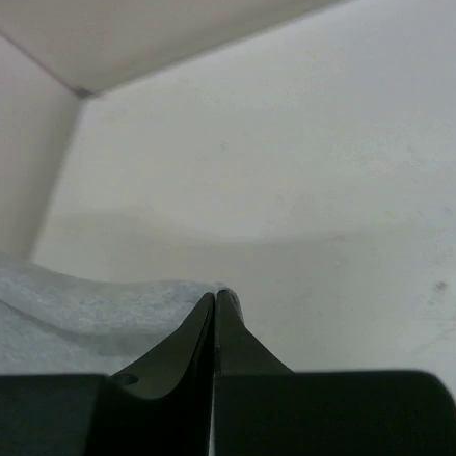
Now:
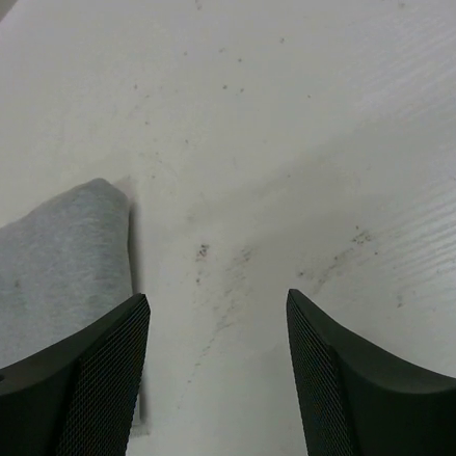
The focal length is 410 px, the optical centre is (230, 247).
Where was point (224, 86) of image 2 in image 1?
out of view
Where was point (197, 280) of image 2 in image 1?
[432, 302]
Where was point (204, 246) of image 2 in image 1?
[443, 283]
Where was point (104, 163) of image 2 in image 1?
[369, 191]
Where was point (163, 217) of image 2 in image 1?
[414, 251]
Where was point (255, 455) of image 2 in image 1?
hidden
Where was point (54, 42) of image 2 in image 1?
[338, 73]
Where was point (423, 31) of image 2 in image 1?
out of view
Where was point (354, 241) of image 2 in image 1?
out of view
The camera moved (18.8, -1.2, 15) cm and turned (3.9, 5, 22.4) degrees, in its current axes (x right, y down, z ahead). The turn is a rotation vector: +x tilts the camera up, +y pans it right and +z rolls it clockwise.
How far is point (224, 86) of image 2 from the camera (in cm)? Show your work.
In image 1: out of view, so can't triangulate
Depth ≈ 26.7 cm
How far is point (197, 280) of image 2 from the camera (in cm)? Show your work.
In image 1: (432, 302)
Lens distortion: small
With the camera's turn undone = (432, 302) rotated by (-3.9, -5, -22.4) degrees = (402, 255)
Shift in x = 402 - 197 = 205 px
Pixels from centre = 402 - 230 = 172 px
Depth = (focal length · move right - pixels from centre · move ahead) / shift = (410 · 18.8 - 172 · 15) / 205 = (7708 - 2580) / 205 = 5128 / 205 = 25.0 cm
